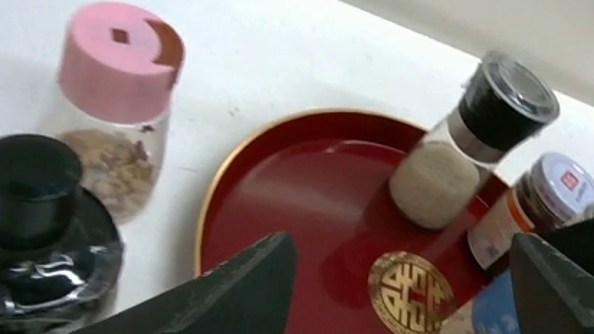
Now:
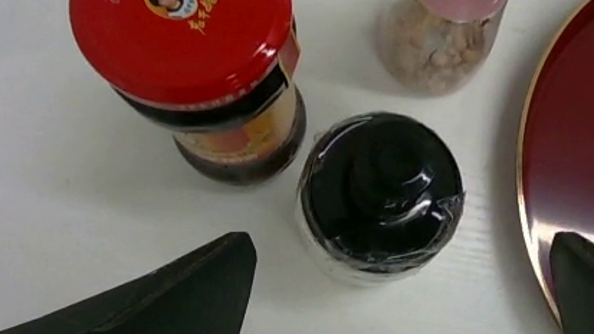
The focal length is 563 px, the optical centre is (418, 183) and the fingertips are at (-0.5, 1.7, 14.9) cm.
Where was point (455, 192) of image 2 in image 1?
[110, 240]
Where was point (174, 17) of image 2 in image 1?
out of view
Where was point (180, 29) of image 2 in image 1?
out of view
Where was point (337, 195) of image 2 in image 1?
out of view
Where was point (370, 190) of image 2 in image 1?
out of view
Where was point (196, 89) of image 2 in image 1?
out of view
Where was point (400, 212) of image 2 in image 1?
[38, 248]
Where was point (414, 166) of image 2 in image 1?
[55, 172]
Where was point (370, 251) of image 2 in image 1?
out of view
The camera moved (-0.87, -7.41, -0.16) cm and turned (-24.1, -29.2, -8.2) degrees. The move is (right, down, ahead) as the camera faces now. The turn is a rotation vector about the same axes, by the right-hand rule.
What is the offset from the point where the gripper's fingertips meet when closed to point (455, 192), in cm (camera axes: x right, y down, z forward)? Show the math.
Match in image 1: (110, 240)
Lens distortion: small
Without the rotation = (110, 240) rotated by (24.1, 29.2, 8.2) degrees = (431, -22)
Disparity in y = -22 - 192 = -214 px
Pixels from centre = -22 - 183 = -205 px
Depth = (focal length · move down - pixels from centre · move ahead) / disparity = (563 · (-7.41) - (-205) · (-0.16)) / (-214) = (-4171.83 - 32.8) / (-214) = -4204.63 / (-214) = 19.6 cm
Right of the camera = (x - centre x) · depth / focal length = (455 - 418) · 19.6 / 563 = 1.3 cm
Down from the camera = (y - centre y) · depth / focal length = (192 - 183) · 19.6 / 563 = 0.3 cm
From the fingertips = (right, down, depth) - fingertips = (1.3, 0.3, 19.6) - (-0.5, 1.7, 14.9) = (1.8, -1.4, 4.7) cm
Between the fingers? no
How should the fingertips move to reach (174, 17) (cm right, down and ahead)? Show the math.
Match in image 1: out of view, so can't triangulate
Depth ≈ 17.0 cm
Right of the camera = (x - centre x) · depth / focal length = (174 - 418) · 17.0 / 563 = -7.4 cm
Down from the camera = (y - centre y) · depth / focal length = (17 - 183) · 17.0 / 563 = -5.0 cm
From the fingertips = (right, down, depth) - fingertips = (-7.4, -5.0, 17.0) - (-0.5, 1.7, 14.9) = (-6.9, -6.7, 2.1) cm
Between the fingers? no
